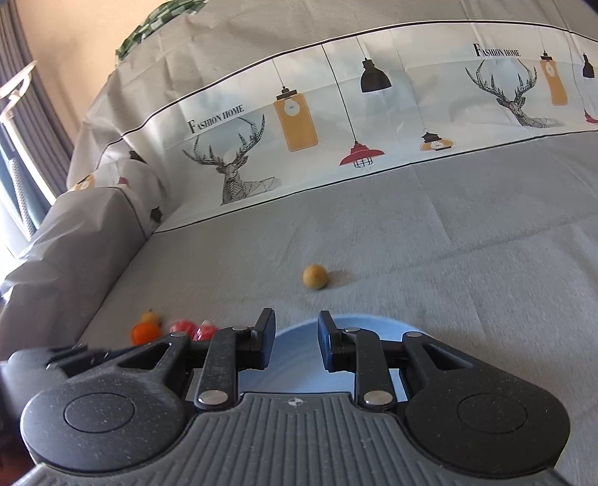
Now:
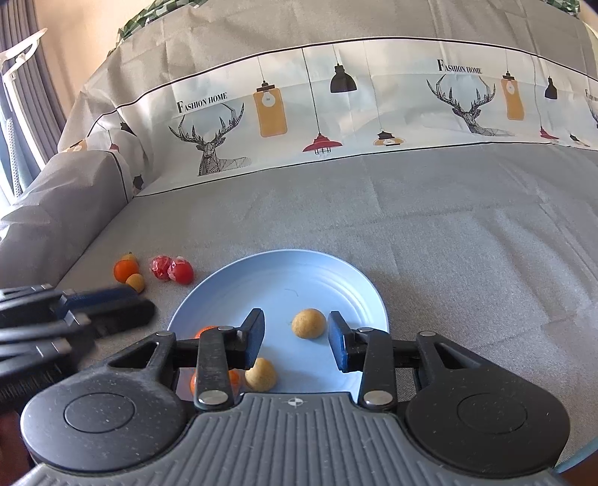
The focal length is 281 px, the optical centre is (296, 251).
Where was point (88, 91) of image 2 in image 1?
[91, 120]
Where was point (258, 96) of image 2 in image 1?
[279, 105]
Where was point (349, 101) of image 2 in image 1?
[385, 100]
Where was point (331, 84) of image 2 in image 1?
[362, 82]
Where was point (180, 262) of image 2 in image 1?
[207, 331]
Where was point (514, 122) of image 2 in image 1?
[560, 108]
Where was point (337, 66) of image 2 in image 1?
[365, 61]
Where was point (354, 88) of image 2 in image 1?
[388, 85]
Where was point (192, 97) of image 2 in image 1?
[204, 113]
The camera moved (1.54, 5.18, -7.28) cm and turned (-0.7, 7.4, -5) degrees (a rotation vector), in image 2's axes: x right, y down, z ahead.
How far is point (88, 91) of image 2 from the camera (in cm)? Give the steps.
In image 1: (91, 120)
Lens distortion: too large to triangulate
Estimated depth ≈ 51.9 cm
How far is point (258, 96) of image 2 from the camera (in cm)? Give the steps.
In image 1: (279, 105)
Lens distortion: too large to triangulate
Estimated depth ≈ 54.5 cm
